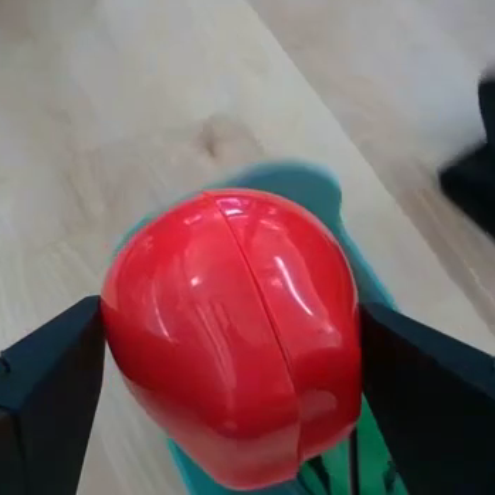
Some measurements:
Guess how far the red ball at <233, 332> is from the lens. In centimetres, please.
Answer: about 8.4cm
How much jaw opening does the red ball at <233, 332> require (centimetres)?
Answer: about 5.3cm
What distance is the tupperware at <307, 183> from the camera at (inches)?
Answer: about 9.9in
